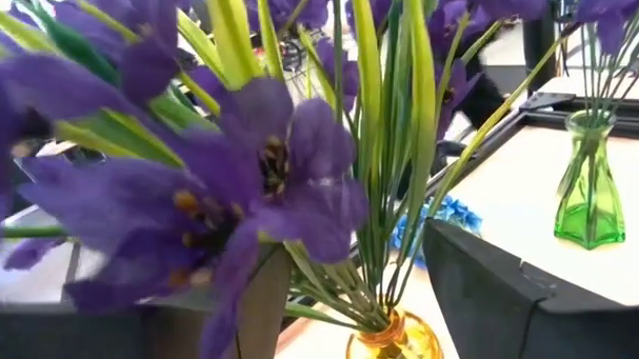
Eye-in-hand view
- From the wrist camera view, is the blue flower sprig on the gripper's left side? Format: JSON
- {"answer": false}
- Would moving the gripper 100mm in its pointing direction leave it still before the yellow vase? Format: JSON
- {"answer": false}
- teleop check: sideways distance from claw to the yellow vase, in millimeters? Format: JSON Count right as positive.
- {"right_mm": 39}
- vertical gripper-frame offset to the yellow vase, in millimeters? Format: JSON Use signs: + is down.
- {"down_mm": 113}
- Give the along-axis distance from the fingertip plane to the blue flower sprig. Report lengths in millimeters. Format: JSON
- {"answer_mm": 244}
